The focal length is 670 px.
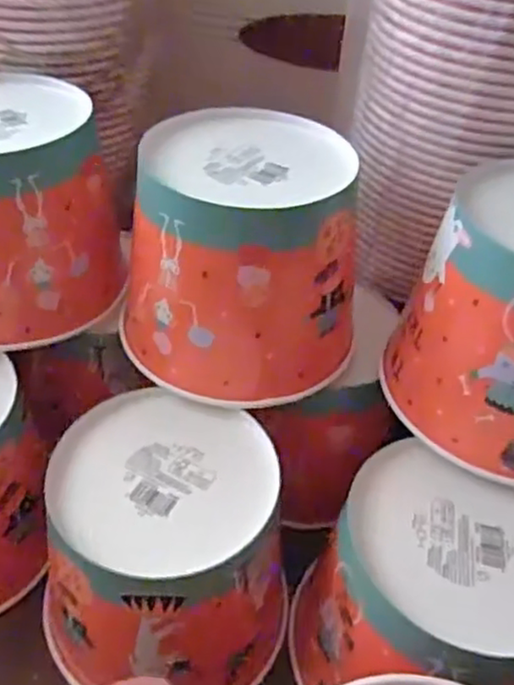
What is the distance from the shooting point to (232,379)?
0.419m

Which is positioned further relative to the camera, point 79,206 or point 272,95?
point 272,95

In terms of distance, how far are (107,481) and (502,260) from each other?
251mm

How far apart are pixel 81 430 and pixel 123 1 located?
313 mm

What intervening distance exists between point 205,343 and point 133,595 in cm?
14.3

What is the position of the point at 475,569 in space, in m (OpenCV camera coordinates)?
(0.117, 0.121, 0.369)

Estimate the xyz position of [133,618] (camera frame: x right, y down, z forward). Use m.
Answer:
(-0.065, 0.145, 0.359)

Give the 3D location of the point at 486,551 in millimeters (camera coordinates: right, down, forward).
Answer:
(126, 114, 378)

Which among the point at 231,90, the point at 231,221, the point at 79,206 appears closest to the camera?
the point at 231,221

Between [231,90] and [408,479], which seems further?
[231,90]

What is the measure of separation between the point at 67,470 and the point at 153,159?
0.191m

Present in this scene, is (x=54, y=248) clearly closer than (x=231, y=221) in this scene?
No

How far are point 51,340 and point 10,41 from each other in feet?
0.727

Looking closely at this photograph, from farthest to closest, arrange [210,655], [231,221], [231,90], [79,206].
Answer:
[231,90] → [79,206] → [210,655] → [231,221]

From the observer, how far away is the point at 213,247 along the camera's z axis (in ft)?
1.192

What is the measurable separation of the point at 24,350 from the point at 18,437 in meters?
0.061

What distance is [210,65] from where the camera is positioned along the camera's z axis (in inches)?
21.66

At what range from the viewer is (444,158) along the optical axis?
429 millimetres

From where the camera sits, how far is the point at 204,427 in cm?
42.6

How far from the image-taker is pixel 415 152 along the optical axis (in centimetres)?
43.8

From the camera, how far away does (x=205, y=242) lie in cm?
36.3

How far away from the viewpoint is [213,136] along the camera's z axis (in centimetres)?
42.7

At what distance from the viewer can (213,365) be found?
1.357ft
